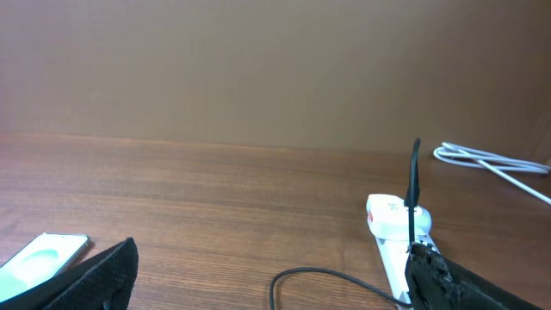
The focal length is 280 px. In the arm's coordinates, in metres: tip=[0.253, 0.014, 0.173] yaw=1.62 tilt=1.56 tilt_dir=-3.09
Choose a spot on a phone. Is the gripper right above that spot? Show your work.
Phone: pixel (50, 252)
Spot straight below the gripper: below the picture
Error right in the picture ≈ -0.256 m
Error up in the picture ≈ 0.172 m
Picture right, in the arm's axes = (cos(yaw), sin(yaw)) = (cos(1.62), sin(1.62)) = (-0.049, 0.999)
Picture up, in the arm's axes = (-sin(yaw), cos(yaw)) = (-0.999, -0.049)
Move = error right · picture right + error up · picture up = -0.256 · (-0.049, 0.999) + 0.172 · (-0.999, -0.049) = (-0.159, -0.264) m
Goal = tip + move = (0.253, 0.014) + (-0.159, -0.264) = (0.094, -0.250) m
Length of the move = √((-0.159)² + (-0.264)²) = 0.308 m
Lined up (within 0.02 m)? 0.308 ≥ 0.02, so no
